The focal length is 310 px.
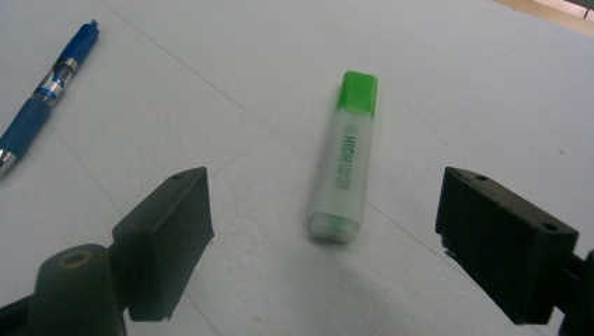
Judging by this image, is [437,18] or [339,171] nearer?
[339,171]

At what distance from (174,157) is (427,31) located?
24.3 centimetres

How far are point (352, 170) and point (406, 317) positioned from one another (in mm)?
71

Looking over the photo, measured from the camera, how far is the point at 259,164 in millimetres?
173

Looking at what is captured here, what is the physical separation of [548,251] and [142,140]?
0.614 ft

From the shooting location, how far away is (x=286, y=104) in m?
0.204

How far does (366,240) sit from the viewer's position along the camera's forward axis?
5.93 inches

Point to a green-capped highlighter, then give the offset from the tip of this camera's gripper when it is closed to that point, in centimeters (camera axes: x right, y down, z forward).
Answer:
(346,157), offset (1.8, -1.2, 5.0)

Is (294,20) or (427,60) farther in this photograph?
(294,20)

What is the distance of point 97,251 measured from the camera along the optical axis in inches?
2.49

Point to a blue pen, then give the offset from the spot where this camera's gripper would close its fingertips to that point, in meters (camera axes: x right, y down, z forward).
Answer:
(44, 94), offset (-0.161, -0.051, 0.069)

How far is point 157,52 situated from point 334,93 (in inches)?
5.42

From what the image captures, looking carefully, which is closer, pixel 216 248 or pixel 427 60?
pixel 216 248

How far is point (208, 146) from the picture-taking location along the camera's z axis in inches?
7.03

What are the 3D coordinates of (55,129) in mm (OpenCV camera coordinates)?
(-143, -23, 180)

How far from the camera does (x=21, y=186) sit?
156 mm

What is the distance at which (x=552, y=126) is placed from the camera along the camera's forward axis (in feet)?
0.687

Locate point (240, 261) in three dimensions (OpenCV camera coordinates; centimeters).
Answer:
(-2.6, 4.3, 14.0)

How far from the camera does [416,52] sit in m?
0.251
